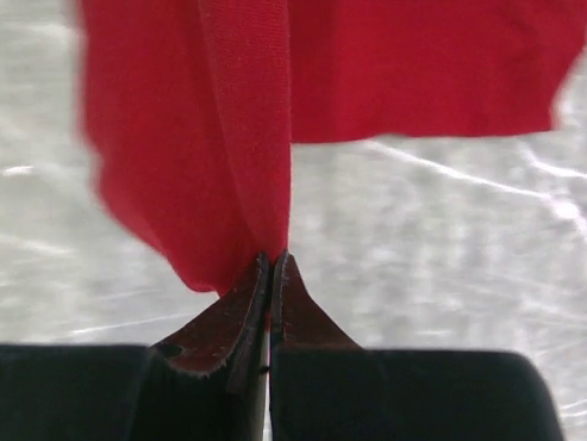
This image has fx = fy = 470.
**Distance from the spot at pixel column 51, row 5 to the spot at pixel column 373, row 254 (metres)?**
0.241

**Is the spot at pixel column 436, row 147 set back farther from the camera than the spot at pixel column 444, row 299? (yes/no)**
No

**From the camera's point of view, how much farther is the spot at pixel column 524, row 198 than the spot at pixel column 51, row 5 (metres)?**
0.092

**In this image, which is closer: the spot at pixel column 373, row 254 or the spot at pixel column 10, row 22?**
spot at pixel column 10, row 22

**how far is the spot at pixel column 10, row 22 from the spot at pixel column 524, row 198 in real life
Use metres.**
0.332

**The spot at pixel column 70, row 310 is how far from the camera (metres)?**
0.306

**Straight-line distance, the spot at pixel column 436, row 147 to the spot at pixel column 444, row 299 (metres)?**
0.120

